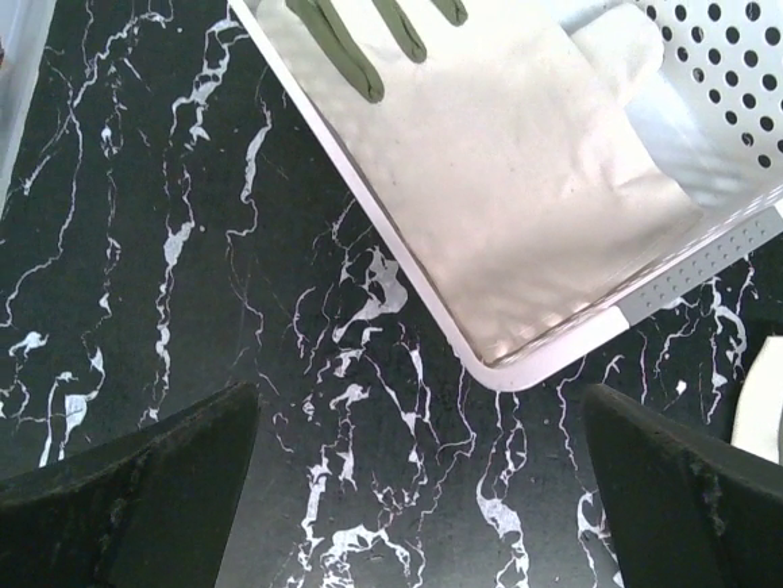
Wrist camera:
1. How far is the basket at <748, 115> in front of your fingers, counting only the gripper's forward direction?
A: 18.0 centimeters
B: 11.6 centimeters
A: 18.0 centimeters
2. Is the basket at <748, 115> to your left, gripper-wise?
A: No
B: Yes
A: No
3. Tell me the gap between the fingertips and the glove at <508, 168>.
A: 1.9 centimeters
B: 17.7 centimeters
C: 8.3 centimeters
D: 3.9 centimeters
B: 17.7 centimeters
